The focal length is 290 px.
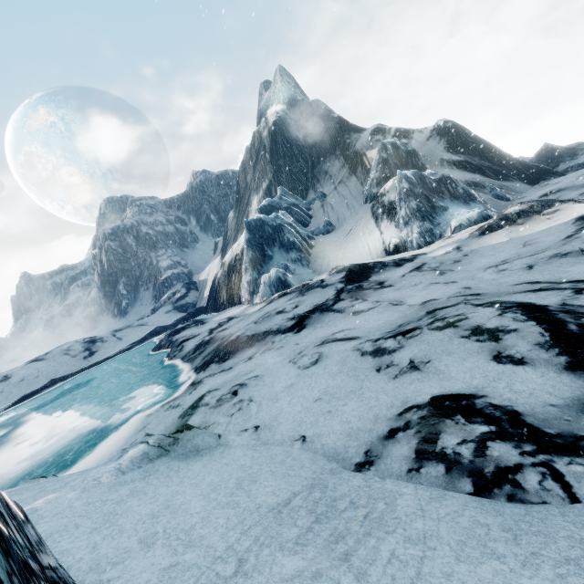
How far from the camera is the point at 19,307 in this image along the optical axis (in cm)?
7600

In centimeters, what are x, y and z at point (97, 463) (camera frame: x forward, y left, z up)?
(776, 518, -455)

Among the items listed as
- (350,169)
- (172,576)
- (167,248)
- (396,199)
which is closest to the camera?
(172,576)

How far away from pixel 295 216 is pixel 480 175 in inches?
748

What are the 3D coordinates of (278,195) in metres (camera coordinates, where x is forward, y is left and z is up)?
(36.50, 1.65, 12.03)

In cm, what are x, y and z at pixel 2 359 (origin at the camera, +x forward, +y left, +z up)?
(6253, 6204, -1436)

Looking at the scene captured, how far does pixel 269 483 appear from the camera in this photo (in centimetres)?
360

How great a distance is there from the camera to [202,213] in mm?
73438

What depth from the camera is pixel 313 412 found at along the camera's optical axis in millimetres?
5348

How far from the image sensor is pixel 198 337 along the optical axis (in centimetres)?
1908

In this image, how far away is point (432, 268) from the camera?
12.6 meters

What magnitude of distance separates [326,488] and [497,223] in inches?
642

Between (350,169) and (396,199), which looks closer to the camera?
(396,199)

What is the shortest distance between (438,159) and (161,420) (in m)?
33.9

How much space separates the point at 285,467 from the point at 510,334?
13.7ft

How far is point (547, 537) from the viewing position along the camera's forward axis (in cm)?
193

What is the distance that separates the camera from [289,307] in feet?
44.6

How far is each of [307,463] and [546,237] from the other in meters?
12.4

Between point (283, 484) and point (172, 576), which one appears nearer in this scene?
point (172, 576)

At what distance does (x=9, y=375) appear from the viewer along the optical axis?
28516 mm

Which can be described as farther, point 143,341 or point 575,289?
point 143,341

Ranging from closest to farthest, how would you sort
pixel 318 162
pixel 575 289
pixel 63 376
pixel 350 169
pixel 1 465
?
pixel 575 289
pixel 1 465
pixel 63 376
pixel 350 169
pixel 318 162

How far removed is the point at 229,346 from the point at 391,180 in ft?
75.5
